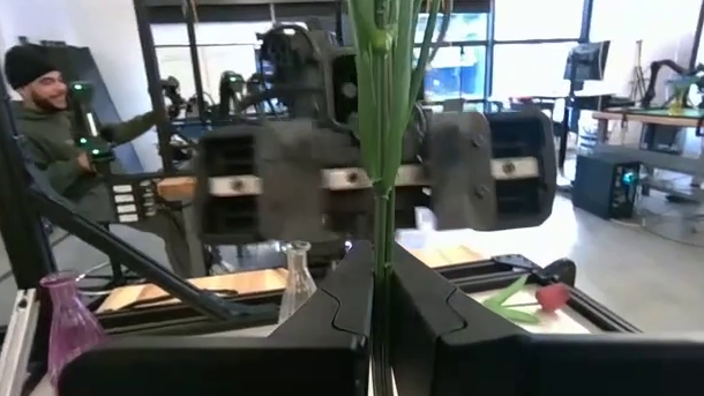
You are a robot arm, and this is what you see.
> Of pixel column 44, row 337 and pixel column 532, row 236, which is a longer way from the camera?
Pixel column 532, row 236 sits farther back.
> Seen from the camera, which is farther off, pixel column 577, row 177 or pixel column 528, row 88?
It's pixel column 528, row 88.
> Pixel column 693, row 182 further away than pixel column 428, row 251? True or false?
True
